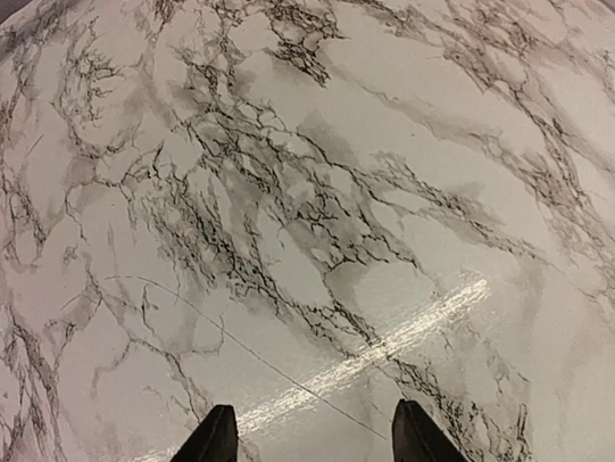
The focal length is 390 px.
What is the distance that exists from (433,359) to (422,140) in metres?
0.141

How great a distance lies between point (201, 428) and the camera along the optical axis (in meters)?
0.080

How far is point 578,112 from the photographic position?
240 mm

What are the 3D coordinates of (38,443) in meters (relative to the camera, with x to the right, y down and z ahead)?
(-0.202, 0.160, 0.216)

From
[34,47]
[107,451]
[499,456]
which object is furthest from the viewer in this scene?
[34,47]

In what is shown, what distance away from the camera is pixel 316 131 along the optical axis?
26.8cm

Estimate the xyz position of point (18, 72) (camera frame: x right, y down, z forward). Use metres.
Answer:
(-0.385, -0.208, 0.393)

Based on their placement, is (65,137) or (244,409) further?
(65,137)

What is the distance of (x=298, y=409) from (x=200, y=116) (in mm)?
223

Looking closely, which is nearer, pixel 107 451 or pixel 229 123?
pixel 107 451

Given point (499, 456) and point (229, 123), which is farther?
point (229, 123)

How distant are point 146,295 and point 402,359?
0.549ft

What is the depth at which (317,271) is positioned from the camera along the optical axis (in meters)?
0.232

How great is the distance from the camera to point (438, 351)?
203 mm

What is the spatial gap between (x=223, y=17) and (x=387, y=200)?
0.819ft

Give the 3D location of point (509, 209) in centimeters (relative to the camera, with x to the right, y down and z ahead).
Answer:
(12.7, -1.3, 22.4)

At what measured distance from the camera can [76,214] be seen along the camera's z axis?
0.280 metres

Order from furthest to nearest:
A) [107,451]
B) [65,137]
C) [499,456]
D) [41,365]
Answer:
[65,137] > [41,365] > [107,451] > [499,456]

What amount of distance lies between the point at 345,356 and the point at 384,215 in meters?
0.088

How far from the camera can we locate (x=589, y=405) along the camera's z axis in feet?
0.567

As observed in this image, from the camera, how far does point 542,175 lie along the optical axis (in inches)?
8.99

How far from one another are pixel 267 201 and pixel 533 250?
17.2 centimetres

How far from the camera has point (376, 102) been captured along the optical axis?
0.882 feet
